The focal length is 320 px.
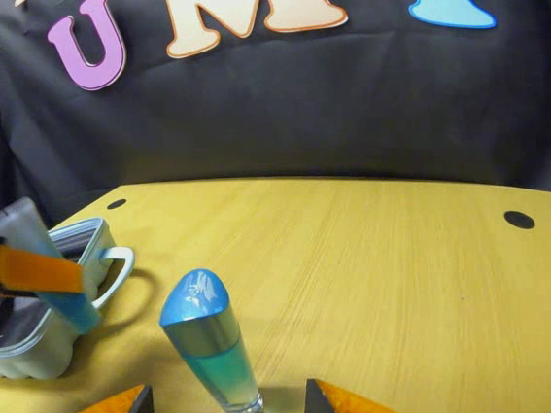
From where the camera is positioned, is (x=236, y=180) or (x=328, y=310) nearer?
(x=328, y=310)

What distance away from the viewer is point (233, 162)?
68.7 cm

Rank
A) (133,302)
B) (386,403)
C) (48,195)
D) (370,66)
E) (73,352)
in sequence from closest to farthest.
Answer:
(386,403) < (73,352) < (133,302) < (370,66) < (48,195)

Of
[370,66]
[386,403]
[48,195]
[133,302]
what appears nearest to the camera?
[386,403]

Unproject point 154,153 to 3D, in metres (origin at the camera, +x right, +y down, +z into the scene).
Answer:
(-0.292, -0.159, 0.729)

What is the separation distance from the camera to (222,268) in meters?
0.401

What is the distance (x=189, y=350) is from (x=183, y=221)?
17.14 inches

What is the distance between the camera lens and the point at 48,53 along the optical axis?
24.93 inches

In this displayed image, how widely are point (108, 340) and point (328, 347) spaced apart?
24.7 cm

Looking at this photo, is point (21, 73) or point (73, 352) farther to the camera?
point (21, 73)

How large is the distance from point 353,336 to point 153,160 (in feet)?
2.191

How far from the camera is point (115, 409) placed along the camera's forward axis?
0.303ft

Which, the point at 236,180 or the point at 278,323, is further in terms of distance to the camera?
the point at 236,180

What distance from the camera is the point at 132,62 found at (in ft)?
1.984

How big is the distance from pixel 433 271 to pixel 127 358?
1.193 ft

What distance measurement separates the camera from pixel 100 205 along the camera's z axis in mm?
746

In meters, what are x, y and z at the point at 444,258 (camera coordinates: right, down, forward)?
(0.217, 0.062, 0.354)

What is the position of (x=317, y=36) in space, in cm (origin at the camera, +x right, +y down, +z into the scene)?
(8.9, -35.9, 49.8)

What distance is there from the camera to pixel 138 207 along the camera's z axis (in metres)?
0.667

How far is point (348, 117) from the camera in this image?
0.562 m

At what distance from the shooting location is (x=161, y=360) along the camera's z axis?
10.31 inches

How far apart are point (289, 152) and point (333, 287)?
37.6 centimetres

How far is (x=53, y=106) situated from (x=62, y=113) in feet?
0.159
